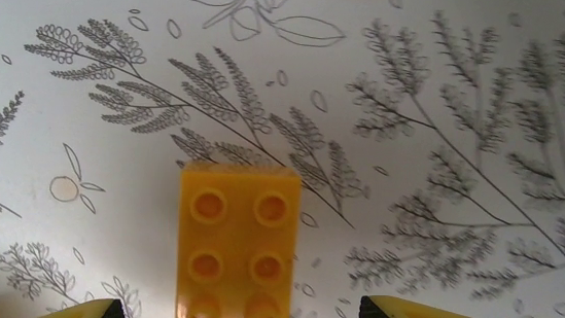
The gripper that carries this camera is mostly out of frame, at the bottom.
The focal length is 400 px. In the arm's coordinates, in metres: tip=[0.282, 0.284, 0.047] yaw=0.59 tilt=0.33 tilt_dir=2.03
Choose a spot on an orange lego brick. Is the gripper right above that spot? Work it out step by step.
Orange lego brick: pixel (239, 212)
Spot straight below the gripper: (240, 287)
Error right in the image ≈ 0.000 m
Error up in the image ≈ 0.022 m
Image right, in the arm's axes = (cos(yaw), sin(yaw)) = (cos(0.59), sin(0.59)) = (0.831, 0.556)
Image up, in the arm's axes = (-sin(yaw), cos(yaw)) = (-0.556, 0.831)
Move = error right · image right + error up · image up = 0.000 · (0.831, 0.556) + 0.022 · (-0.556, 0.831) = (-0.012, 0.018) m
Goal = tip + move = (0.282, 0.284) + (-0.012, 0.018) = (0.270, 0.302) m
Distance to move = √((-0.012)² + 0.018²) = 0.022 m
Lined up (within 0.02 m)? 0.022 ≥ 0.02, so no
